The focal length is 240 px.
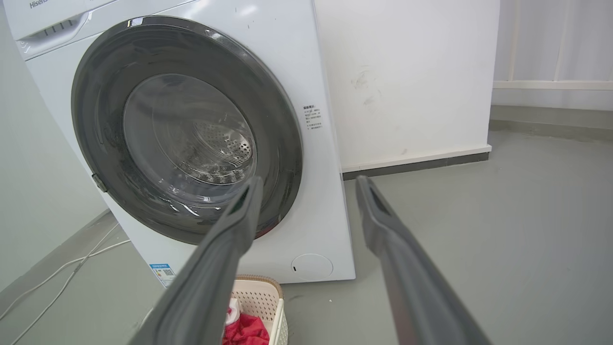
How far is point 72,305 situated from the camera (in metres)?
0.816

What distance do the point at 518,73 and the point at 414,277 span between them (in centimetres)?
163.3

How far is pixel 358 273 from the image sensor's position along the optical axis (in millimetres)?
697

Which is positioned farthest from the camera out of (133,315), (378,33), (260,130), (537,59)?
(537,59)

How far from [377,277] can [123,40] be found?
78.8cm

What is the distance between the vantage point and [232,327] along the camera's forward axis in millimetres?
543

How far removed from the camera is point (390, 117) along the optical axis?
40.38 inches

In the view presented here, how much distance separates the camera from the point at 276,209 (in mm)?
496

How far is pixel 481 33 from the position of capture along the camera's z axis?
2.797 ft

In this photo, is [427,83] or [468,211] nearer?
[468,211]

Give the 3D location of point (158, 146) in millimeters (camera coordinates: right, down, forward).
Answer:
(-347, -51, 556)

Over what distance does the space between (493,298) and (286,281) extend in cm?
52.5

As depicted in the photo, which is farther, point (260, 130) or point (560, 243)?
point (560, 243)

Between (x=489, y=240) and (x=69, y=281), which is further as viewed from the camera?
(x=69, y=281)

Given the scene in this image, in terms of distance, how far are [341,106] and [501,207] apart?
69.9 cm

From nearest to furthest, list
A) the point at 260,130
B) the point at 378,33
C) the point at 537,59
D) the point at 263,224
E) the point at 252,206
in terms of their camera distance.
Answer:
the point at 252,206 < the point at 260,130 < the point at 263,224 < the point at 378,33 < the point at 537,59

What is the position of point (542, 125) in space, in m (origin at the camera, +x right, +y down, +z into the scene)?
(1.182, -0.207, 1.131)

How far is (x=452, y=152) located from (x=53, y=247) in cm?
188.2

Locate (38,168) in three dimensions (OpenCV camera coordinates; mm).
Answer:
(-1203, 7, 1011)

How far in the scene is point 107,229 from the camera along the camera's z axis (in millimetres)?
1259

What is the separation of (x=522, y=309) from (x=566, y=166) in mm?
754

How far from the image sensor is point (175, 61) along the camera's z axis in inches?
15.90

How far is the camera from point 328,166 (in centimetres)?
49.2
